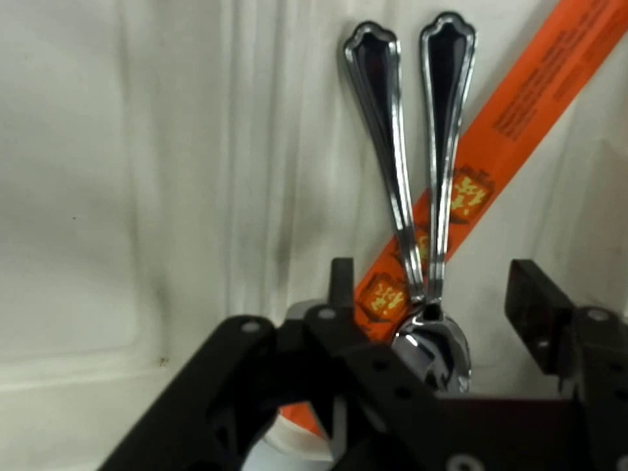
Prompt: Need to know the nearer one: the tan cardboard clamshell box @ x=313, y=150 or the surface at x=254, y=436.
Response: The surface at x=254, y=436.

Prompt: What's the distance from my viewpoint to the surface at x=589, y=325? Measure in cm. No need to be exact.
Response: 11 cm.

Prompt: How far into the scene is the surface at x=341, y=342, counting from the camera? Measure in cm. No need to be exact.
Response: 11 cm.

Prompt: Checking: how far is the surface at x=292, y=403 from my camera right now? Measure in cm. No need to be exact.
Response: 12 cm.

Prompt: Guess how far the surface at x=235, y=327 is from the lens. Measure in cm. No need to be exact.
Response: 12 cm.

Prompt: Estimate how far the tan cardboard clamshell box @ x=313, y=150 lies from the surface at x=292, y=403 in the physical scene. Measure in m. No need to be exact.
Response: 0.10 m.

